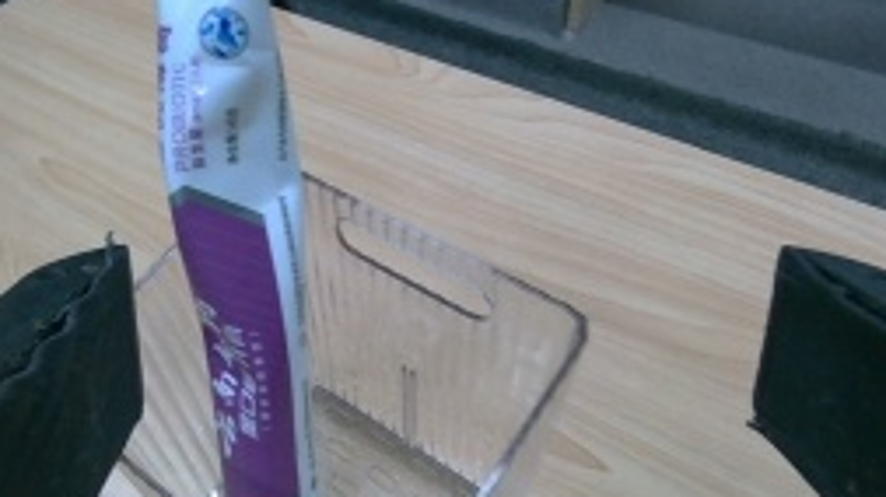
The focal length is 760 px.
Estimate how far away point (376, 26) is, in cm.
154.5
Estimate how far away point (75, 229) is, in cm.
37.7
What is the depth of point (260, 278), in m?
0.21
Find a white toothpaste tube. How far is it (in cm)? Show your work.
Location: (232, 173)
Edges: (189, 277), (303, 258)
Size in the image = sqrt((303 - 189)**2 + (277 - 258)**2) = 116 px
Real size ~ 3.2 cm
Distance from the camera = focal length * real size / size in the image = 760 * 3.2 / 116 = 21.0 cm
